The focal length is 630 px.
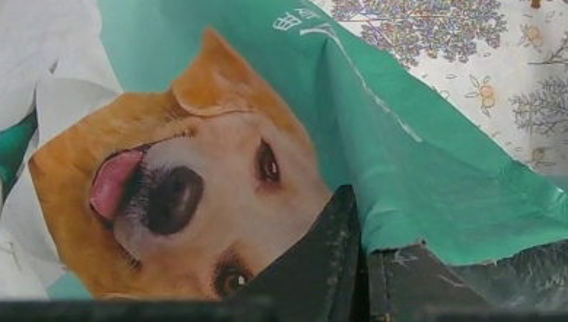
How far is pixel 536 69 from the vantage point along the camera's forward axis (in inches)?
17.40

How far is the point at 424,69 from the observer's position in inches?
17.47

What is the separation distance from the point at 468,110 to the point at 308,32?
307 mm

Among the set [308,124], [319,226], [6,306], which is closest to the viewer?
[6,306]

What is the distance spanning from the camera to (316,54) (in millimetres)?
156

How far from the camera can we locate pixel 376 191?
0.122 metres

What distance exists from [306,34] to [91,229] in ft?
0.274

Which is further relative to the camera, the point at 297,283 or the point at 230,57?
the point at 230,57

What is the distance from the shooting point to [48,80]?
0.198m

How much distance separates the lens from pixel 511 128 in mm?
434

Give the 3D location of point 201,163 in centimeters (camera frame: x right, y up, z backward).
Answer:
(-2.1, -0.1, -17.4)

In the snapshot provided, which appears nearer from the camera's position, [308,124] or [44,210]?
[308,124]

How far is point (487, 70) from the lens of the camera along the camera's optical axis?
442 mm

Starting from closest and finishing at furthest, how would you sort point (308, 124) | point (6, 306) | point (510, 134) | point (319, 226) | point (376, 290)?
point (6, 306), point (376, 290), point (319, 226), point (308, 124), point (510, 134)

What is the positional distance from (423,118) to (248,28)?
0.174 ft

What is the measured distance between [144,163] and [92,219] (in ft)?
0.073

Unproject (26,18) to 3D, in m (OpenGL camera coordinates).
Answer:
(-0.080, 0.045, -0.208)

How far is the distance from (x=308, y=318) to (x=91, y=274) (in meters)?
0.126

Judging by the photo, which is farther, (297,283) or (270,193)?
(270,193)

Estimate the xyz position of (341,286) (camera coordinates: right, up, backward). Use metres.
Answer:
(0.008, -0.017, -0.087)

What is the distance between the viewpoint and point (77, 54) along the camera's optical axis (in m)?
0.195

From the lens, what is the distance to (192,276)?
0.563 feet

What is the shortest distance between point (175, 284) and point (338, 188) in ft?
0.192
